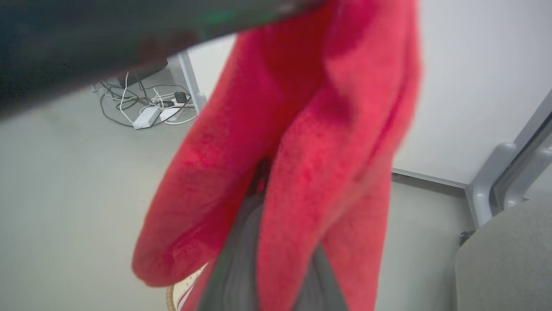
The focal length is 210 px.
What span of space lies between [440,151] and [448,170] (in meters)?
0.072

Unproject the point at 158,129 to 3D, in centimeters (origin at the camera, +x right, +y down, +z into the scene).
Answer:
(-61.3, -12.9, 110.1)

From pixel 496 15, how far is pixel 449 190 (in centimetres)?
51.9

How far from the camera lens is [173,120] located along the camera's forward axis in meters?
1.161

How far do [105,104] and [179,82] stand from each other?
51.1 centimetres

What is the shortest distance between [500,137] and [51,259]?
1.283 m

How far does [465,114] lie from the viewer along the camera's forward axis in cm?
48.6

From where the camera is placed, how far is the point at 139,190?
783 millimetres

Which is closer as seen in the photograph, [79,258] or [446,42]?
[446,42]

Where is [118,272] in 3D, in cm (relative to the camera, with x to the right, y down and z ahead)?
(-42.8, 32.6, 56.0)

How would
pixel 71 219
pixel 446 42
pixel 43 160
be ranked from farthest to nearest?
pixel 43 160, pixel 71 219, pixel 446 42

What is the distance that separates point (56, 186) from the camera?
83.3 cm

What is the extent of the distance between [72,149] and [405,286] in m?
1.484

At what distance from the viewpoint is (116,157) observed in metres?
0.945

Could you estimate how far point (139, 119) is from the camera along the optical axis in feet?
3.813

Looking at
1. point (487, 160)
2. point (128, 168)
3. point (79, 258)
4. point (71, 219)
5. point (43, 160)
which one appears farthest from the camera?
point (43, 160)

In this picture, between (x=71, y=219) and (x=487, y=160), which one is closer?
(x=487, y=160)

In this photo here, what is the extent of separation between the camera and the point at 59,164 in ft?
3.096

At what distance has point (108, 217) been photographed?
0.702m

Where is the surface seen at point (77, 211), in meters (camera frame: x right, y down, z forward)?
(-0.707, 0.208, 0.727)

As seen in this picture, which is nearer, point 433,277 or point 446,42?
point 446,42

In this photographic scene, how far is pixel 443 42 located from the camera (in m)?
0.423

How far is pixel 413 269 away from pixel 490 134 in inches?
15.02
